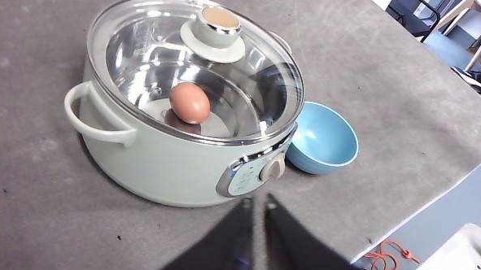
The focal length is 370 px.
If the gripper were to line up with the steamer at (168, 163), would it shift left or right?
Answer: Left
Quick check: fingertips to the brown egg at (190, 102), along the approach axis, how far? A rough figure will do.
Answer: 30 cm
Along the approach vector, what's the offset from the TCP to the steamer at (168, 163)? A rough figure will do.
Answer: 20 cm
Within 4 cm, is the end effector aimed at the brown egg at (190, 102)? True or false?
Answer: False
